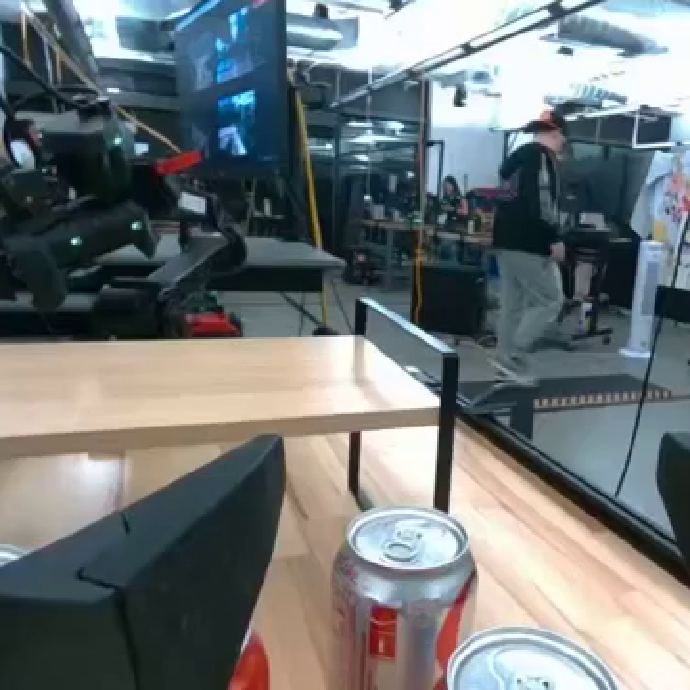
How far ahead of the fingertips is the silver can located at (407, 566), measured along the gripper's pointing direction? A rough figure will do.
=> Approximately 0.11 m.
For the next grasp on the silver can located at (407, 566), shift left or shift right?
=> Left.
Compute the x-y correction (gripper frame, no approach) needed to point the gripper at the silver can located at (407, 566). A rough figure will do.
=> Left by 0.02 m, down by 0.12 m.
